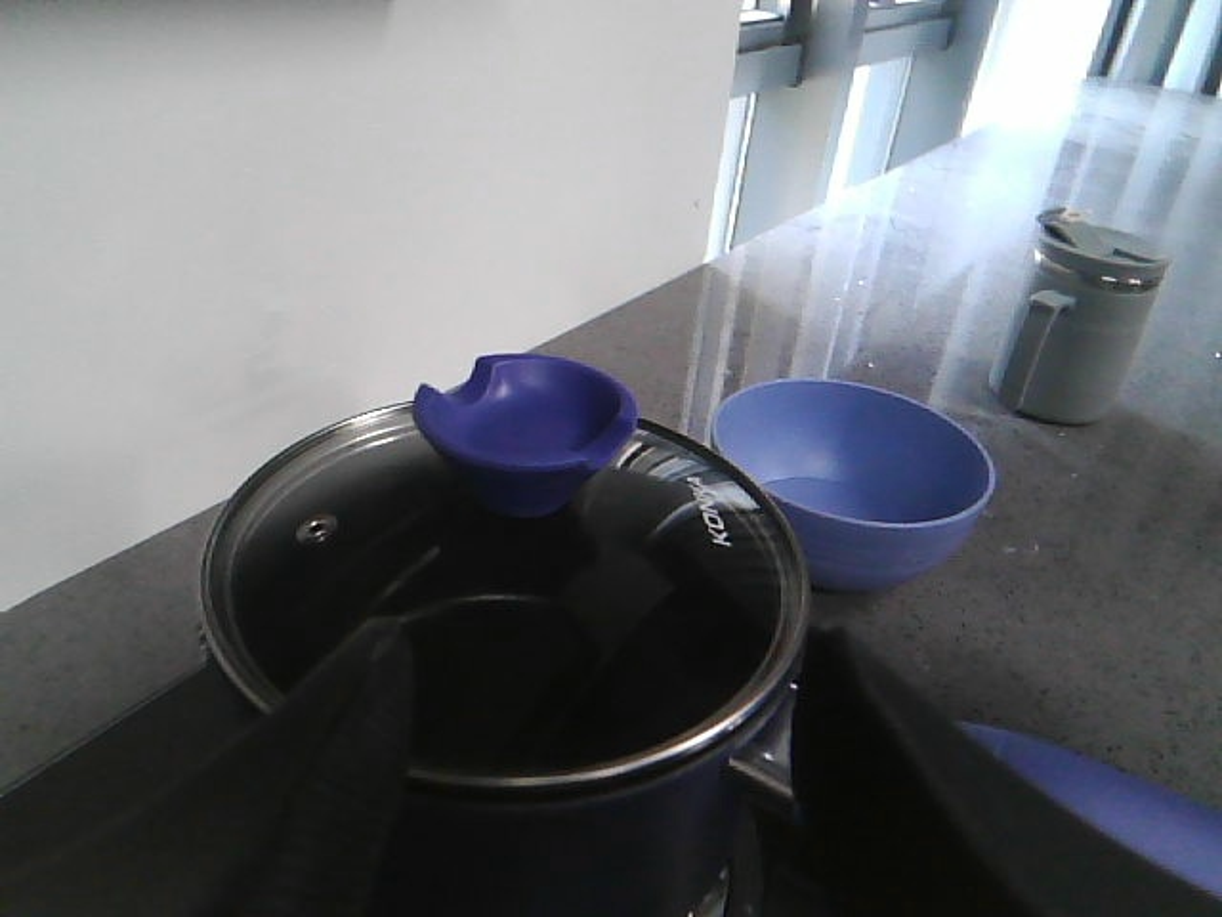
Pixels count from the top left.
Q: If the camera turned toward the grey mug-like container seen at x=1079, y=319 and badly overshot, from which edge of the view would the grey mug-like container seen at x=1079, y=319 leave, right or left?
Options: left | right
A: left
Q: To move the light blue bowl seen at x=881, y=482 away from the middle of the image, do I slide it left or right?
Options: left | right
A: right
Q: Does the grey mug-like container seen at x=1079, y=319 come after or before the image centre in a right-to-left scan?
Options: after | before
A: before
